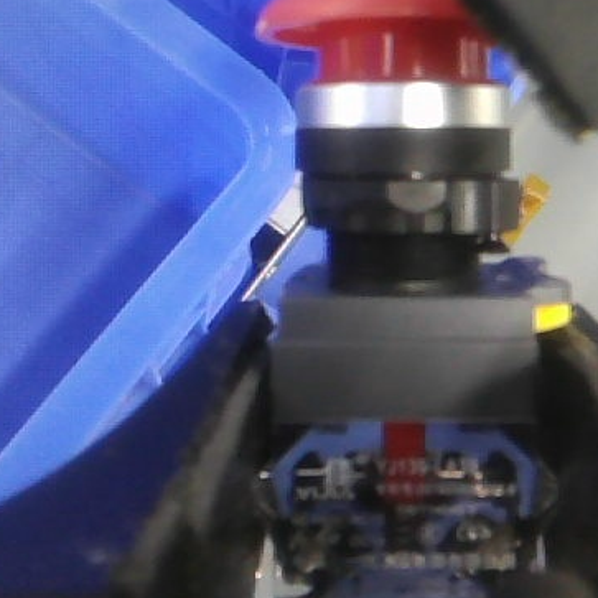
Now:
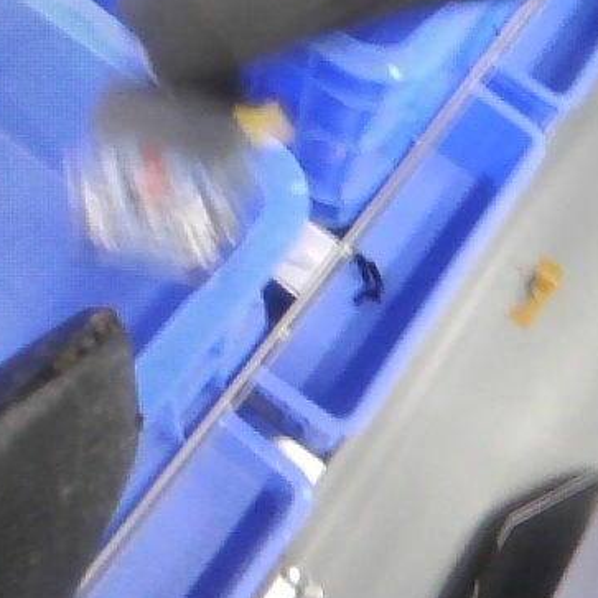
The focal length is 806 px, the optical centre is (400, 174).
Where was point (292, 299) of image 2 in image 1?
[281, 238]
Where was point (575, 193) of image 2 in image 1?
hidden
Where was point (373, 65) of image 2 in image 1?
out of view
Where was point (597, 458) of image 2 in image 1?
hidden
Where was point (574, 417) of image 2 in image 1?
hidden
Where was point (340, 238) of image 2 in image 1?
hidden
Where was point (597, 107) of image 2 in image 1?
hidden
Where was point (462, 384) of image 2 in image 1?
hidden
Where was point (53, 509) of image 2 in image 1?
on the gripper
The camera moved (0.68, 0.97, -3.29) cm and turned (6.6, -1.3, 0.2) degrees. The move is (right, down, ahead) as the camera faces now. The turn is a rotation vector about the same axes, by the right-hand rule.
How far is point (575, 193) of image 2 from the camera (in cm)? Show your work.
Same point in image 1: hidden, so can't triangulate
Depth by eye ≈ 132.5 cm
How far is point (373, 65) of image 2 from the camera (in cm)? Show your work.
Same point in image 1: out of view, so can't triangulate
Depth by eye ≈ 30.5 cm
